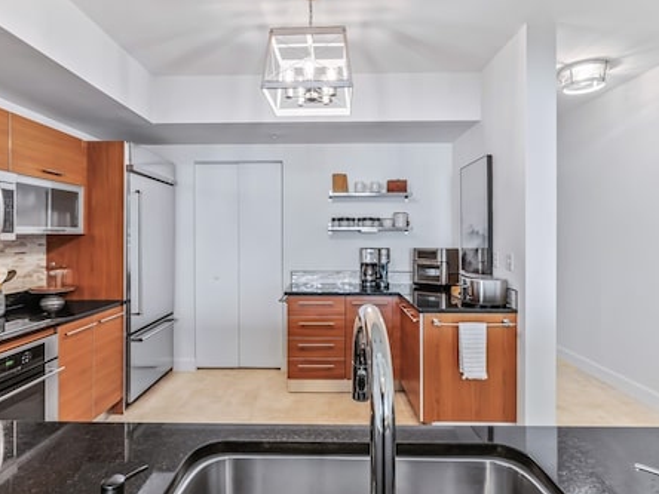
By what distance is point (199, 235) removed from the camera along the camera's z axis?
4605 millimetres

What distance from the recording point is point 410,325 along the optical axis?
3.38m

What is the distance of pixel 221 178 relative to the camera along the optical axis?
460cm

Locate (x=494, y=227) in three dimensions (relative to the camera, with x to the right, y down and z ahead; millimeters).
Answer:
(1239, -150, 3362)

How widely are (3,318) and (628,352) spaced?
4.66 metres

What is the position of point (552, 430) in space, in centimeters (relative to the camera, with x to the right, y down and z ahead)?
(53, 44, 109)

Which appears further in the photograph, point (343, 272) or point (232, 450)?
point (343, 272)

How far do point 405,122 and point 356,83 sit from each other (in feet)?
1.72

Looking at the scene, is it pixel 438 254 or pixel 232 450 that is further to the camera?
pixel 438 254

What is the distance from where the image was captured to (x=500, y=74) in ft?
10.5

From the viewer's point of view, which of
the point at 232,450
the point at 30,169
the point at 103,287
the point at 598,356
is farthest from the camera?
the point at 598,356

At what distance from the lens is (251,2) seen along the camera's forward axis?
2437mm

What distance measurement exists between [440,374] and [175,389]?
238cm

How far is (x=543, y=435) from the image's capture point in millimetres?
1051

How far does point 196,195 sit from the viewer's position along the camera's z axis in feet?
15.1

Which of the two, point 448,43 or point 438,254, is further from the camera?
point 438,254

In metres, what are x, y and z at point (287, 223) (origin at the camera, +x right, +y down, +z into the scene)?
(-0.45, -0.25, 4.61)

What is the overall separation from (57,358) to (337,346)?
2.17 m

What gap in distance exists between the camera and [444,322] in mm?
3042

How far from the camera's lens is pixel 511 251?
306 centimetres

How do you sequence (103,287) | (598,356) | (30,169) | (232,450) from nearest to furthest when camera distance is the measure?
(232,450) < (30,169) < (103,287) < (598,356)

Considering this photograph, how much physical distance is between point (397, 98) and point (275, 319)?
249 centimetres

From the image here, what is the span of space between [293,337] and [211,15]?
2.60m
